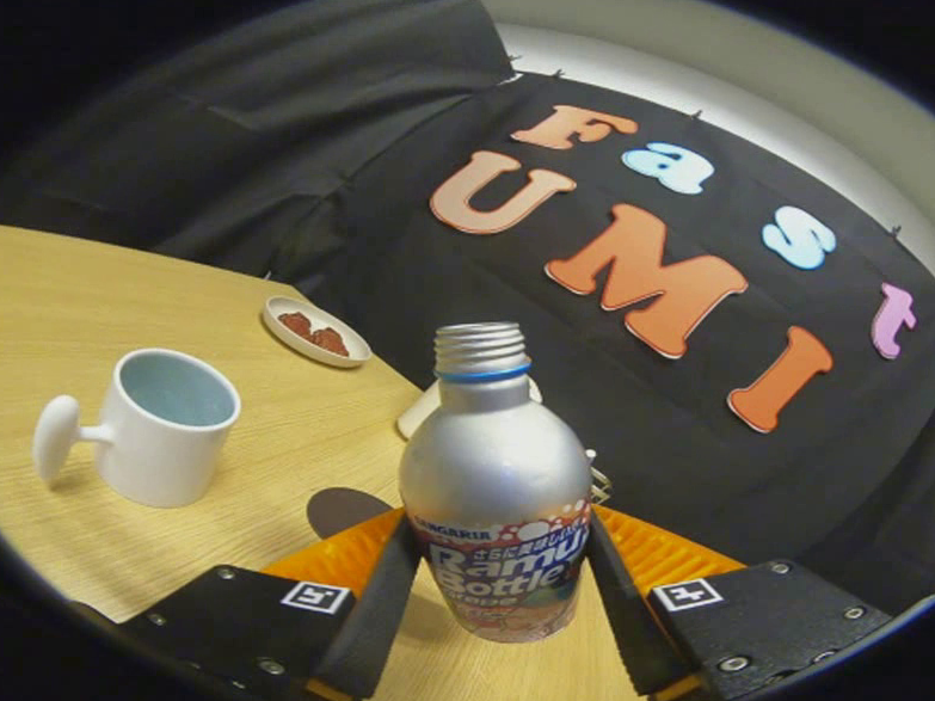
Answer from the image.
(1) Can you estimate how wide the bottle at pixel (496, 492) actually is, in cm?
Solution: 6 centimetres
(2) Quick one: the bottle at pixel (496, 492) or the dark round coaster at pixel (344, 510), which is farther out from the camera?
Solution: the dark round coaster
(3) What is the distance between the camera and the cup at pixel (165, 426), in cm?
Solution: 11 centimetres
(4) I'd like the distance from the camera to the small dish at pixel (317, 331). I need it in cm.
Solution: 56 centimetres
